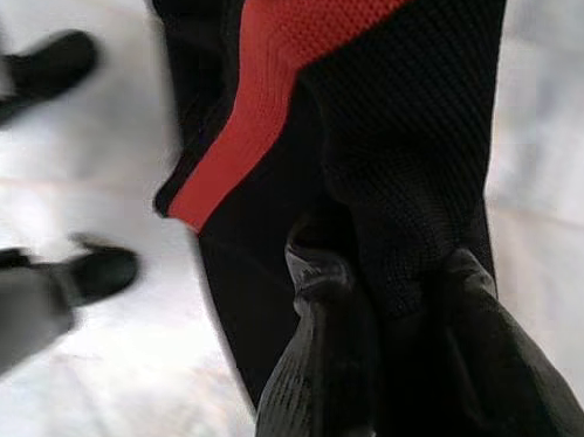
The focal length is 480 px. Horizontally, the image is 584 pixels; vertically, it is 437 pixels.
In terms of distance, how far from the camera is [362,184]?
70 millimetres

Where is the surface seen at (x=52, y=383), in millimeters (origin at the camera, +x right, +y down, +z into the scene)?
(-333, 230, 663)

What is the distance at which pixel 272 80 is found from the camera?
8.1cm

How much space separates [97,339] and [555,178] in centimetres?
76.1

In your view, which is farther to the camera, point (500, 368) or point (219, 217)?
point (219, 217)

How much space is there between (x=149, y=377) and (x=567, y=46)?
0.85 metres

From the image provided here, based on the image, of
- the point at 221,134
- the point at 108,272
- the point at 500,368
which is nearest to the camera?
the point at 500,368

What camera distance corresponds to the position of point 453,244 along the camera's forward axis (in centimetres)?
7.3

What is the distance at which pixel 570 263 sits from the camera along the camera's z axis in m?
0.79

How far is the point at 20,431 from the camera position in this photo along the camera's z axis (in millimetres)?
665

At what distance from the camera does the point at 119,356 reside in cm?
67.7

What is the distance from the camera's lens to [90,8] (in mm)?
661

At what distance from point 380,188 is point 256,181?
0.202 ft

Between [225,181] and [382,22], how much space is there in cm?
8.0

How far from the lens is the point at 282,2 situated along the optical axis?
0.07 meters

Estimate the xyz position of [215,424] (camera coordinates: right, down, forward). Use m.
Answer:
(-0.114, 0.310, 0.706)

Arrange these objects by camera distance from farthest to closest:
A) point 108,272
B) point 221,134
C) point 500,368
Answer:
point 108,272 > point 221,134 > point 500,368

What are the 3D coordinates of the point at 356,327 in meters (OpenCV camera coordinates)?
(0.009, 0.015, 0.066)

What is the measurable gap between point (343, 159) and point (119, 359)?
68.9 cm

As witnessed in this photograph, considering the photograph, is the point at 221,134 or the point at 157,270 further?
the point at 157,270

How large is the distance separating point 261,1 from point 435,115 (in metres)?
0.03

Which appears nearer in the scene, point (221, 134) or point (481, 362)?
point (481, 362)

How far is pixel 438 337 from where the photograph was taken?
0.07 metres
